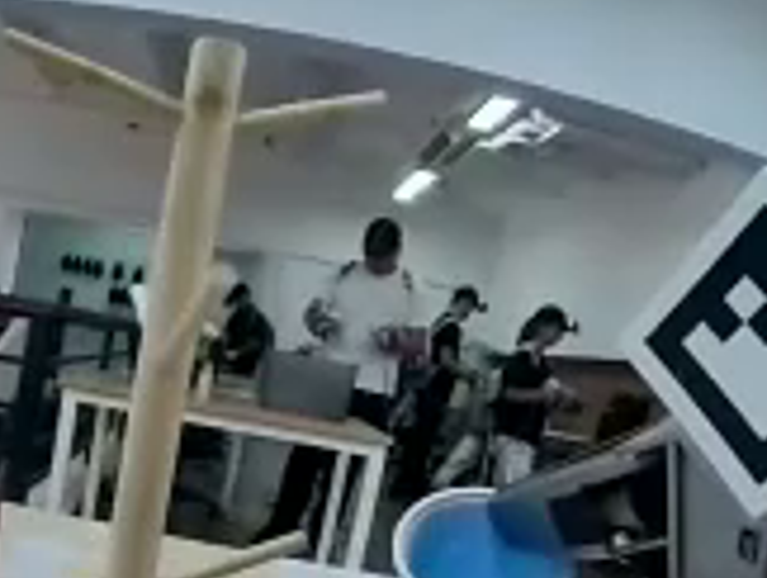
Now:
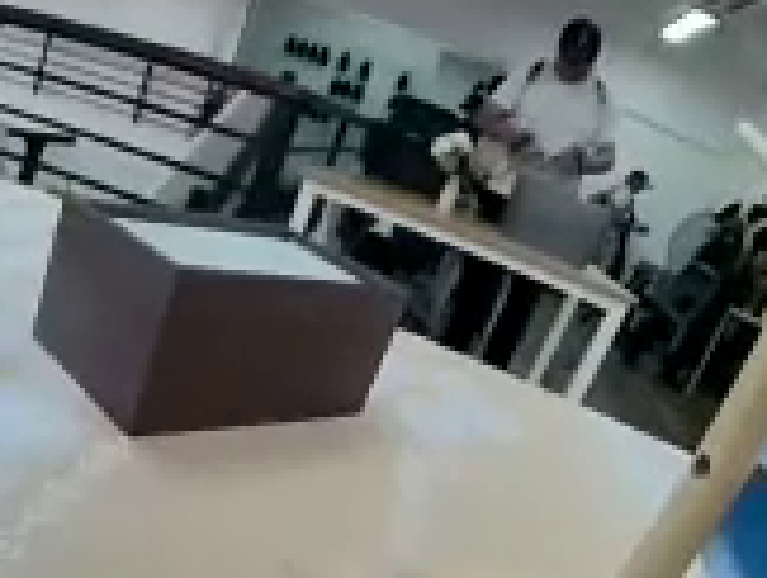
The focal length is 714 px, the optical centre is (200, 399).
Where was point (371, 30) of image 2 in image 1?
[137, 239]
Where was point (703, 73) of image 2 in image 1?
[447, 226]
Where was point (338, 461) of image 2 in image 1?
out of view
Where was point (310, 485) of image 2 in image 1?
out of view
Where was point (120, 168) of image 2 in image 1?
out of view
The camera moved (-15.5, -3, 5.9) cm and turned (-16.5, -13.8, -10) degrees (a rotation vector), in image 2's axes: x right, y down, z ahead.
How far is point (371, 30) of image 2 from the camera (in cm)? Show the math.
Same point in image 1: (137, 239)
Lens distortion: too large to triangulate
Depth by eye: about 439.5 cm
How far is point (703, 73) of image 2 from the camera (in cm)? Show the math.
Same point in image 1: (447, 226)
Lens distortion: too large to triangulate
Depth by eye: about 411.0 cm
